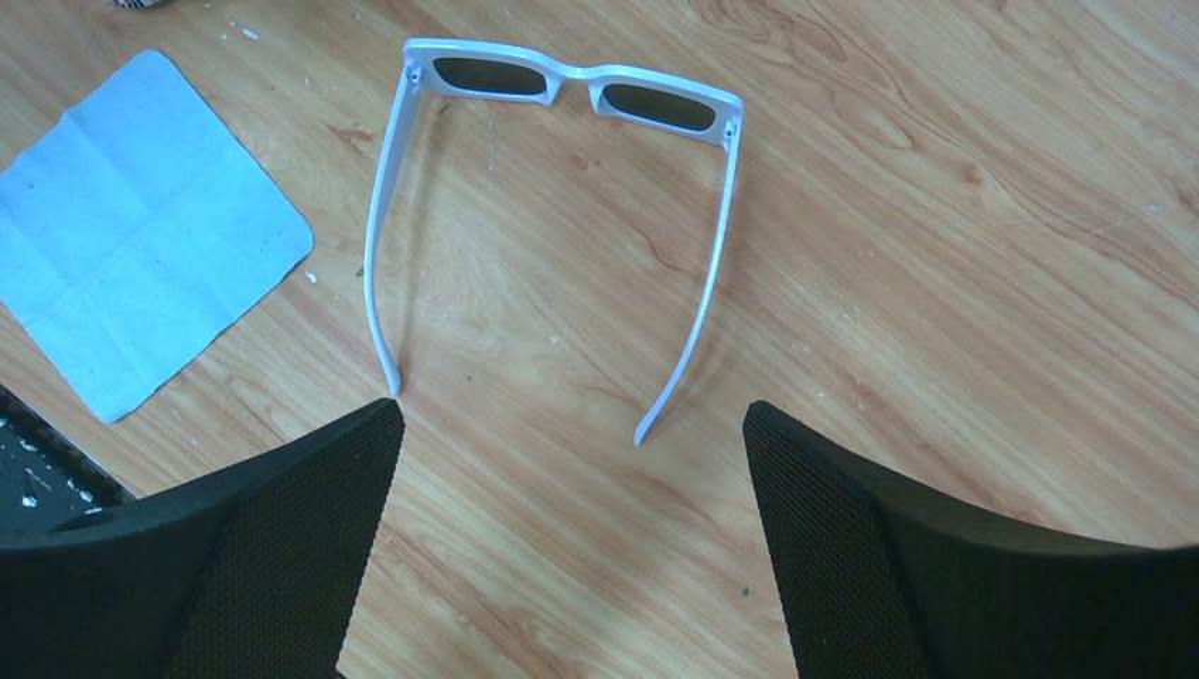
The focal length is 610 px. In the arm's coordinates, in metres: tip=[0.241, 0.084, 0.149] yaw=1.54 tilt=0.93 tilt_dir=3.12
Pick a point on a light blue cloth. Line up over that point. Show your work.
Light blue cloth: pixel (156, 234)
Spot straight below the gripper: (586, 397)
Error right in the image ≈ -0.212 m
Error up in the image ≈ 0.079 m
Image right, in the arm's axes = (cos(yaw), sin(yaw)) = (cos(1.54), sin(1.54)) = (0.031, 1.000)
Image up, in the arm's axes = (-sin(yaw), cos(yaw)) = (-1.000, 0.031)
Move = error right × image right + error up × image up = -0.212 × (0.031, 1.000) + 0.079 × (-1.000, 0.031) = (-0.086, -0.210) m
New position = tip + move = (0.241, 0.084) + (-0.086, -0.210) = (0.155, -0.126) m
Distance to move = √((-0.086)² + (-0.210)²) = 0.227 m
Lined up already (within 0.02 m)? 0.227 ≥ 0.02, so no
